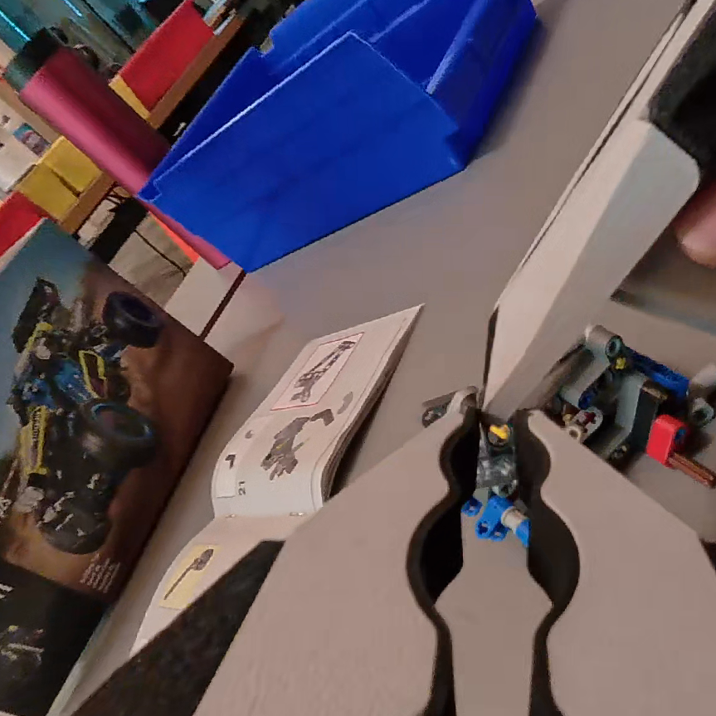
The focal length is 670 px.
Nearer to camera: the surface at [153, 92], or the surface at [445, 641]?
the surface at [445, 641]
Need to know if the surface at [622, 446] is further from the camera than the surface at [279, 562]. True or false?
true
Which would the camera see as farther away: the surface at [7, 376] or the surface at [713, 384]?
the surface at [7, 376]
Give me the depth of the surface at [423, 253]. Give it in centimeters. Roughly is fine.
43 centimetres
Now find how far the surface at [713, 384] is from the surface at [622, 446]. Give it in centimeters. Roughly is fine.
3 centimetres
